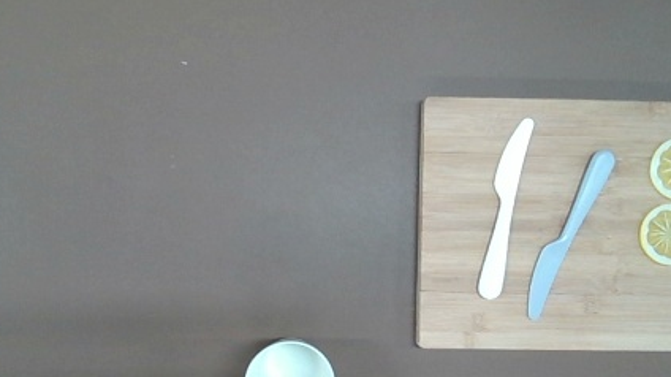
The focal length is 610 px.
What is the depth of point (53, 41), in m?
0.584
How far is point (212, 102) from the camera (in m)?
0.589
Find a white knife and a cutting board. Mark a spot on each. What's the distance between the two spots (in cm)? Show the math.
White knife: pixel (505, 206), depth: about 58.2 cm
Cutting board: pixel (592, 220), depth: about 58.6 cm
Difference in the image plane: about 8.6 cm
Depth difference = 58.6 - 58.2 = 0.4 cm
Distance = sqrt(difference in the image plane^2 + depth difference^2) = sqrt(8.6^2 + 0.4^2) = 8.6 cm
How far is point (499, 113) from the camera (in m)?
0.579
